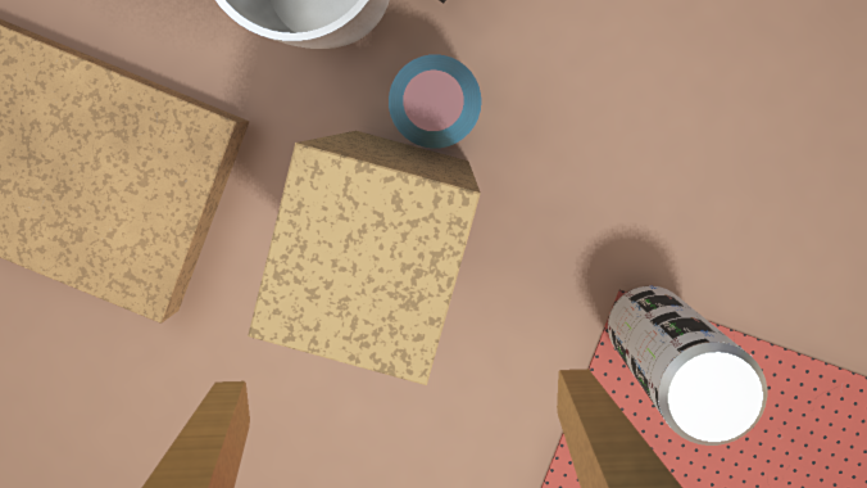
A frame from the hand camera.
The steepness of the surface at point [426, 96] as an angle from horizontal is 0°.
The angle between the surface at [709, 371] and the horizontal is 0°.
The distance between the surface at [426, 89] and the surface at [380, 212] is 9.9 centimeters.
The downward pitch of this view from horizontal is 80°.
